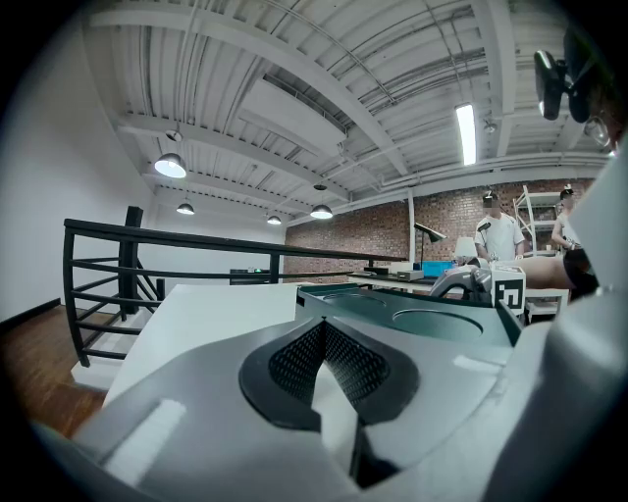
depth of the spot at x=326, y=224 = 433 centimetres
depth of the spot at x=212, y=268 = 375 centimetres
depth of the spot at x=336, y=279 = 361 centimetres
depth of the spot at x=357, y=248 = 350 centimetres
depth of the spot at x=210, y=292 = 48 centimetres
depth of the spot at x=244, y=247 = 89 centimetres
